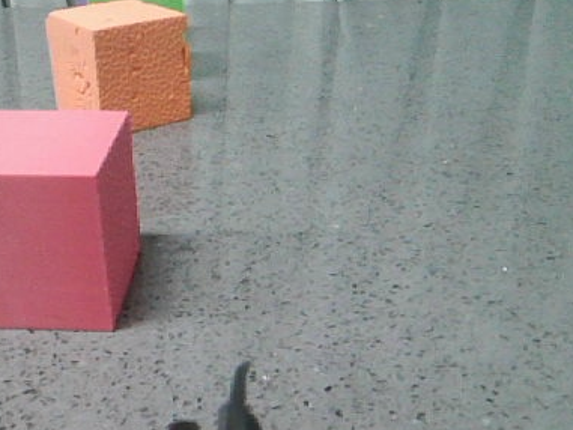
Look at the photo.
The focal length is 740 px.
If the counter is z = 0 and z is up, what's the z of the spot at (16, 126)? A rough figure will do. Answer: Roughly 0.06 m.
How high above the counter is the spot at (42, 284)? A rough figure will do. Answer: Roughly 0.02 m.
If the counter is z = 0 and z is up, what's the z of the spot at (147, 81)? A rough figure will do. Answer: Roughly 0.03 m.
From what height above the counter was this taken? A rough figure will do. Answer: Roughly 0.15 m.
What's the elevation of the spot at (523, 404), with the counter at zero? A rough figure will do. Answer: Roughly 0.00 m.
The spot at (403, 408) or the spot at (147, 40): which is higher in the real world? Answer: The spot at (147, 40).
